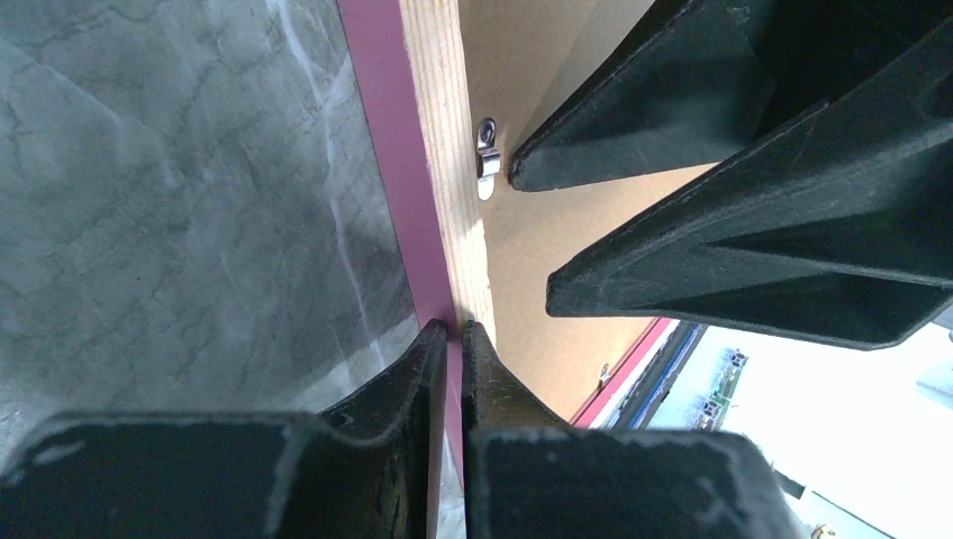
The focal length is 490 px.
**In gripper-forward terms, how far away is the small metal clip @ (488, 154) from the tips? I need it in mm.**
about 31 millimeters

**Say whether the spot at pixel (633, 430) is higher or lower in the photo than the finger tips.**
lower

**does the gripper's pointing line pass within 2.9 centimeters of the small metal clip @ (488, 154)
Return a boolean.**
false

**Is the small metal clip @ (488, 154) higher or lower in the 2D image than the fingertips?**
higher

